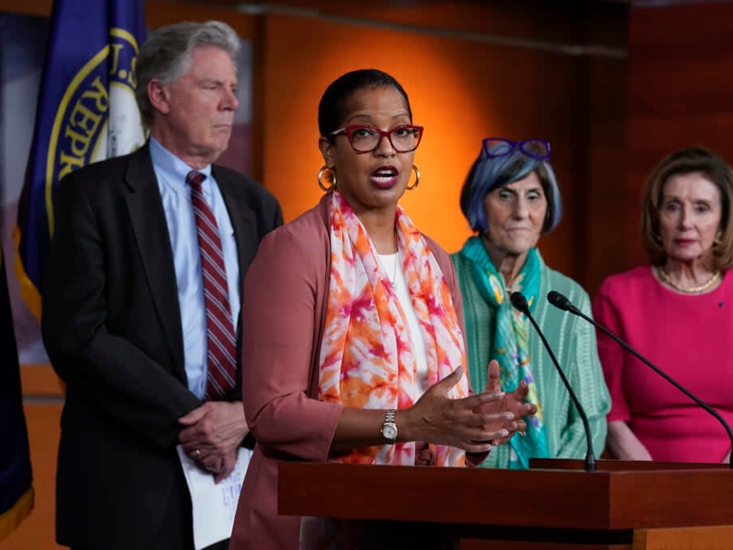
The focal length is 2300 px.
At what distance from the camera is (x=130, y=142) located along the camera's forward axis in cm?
733

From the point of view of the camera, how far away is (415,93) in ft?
39.9

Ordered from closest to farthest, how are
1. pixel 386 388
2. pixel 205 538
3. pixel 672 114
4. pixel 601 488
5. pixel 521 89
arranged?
pixel 601 488
pixel 386 388
pixel 205 538
pixel 672 114
pixel 521 89

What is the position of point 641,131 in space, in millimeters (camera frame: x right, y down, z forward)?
(1321, -687, 11038)

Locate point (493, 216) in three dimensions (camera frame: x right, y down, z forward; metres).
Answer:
(0.38, -0.17, 6.82)

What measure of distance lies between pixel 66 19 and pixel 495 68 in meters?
5.77

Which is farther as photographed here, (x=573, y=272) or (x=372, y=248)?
(x=573, y=272)

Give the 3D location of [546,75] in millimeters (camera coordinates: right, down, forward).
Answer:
(1041, -1153, 13294)

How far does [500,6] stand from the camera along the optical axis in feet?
42.1

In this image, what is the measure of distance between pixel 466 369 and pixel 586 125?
9253 millimetres

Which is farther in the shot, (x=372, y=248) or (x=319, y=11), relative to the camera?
(x=319, y=11)

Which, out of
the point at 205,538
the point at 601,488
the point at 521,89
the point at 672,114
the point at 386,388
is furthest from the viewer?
the point at 521,89

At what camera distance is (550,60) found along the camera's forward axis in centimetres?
1331

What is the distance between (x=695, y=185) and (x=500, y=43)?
19.0 ft

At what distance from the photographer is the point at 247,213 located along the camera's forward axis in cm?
662

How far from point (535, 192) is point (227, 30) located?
1035mm

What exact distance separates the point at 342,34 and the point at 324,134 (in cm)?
712

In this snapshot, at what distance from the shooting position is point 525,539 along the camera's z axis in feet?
11.2

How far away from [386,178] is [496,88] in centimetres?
850

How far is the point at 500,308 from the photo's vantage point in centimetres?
664

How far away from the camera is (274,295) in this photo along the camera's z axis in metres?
4.12

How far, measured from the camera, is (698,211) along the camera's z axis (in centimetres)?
714
